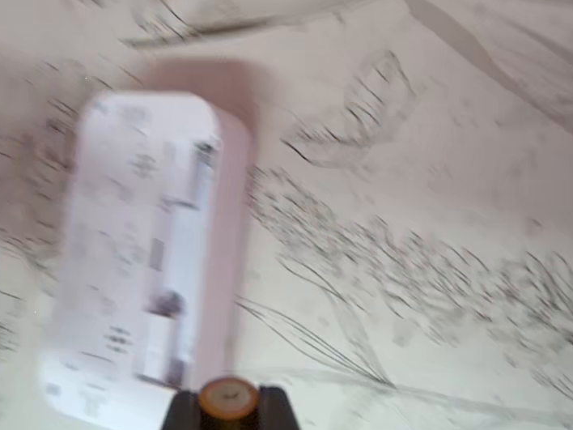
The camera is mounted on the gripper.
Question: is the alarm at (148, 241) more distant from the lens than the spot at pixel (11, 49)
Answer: No.

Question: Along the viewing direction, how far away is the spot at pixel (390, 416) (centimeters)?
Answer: 25.3 centimeters.

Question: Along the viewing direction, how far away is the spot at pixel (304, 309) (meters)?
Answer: 0.267 meters.

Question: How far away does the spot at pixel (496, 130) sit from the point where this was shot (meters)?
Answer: 0.247 meters.

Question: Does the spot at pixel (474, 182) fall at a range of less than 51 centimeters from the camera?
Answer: Yes.

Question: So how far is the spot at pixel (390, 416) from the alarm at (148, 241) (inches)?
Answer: 4.8 inches.

